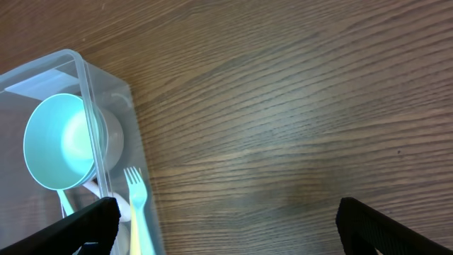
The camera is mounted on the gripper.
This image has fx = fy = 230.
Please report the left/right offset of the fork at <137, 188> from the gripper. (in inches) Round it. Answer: 5 in to the left
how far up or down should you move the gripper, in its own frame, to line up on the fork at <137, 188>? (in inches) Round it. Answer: 5 in down
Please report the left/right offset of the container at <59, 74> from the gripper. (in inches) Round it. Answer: 8 in to the left
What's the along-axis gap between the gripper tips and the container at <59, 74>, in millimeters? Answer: ~207 mm
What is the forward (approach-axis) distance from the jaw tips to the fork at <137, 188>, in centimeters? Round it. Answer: ~18 cm
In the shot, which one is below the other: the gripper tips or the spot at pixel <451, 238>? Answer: the spot at pixel <451, 238>
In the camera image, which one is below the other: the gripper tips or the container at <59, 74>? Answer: the gripper tips
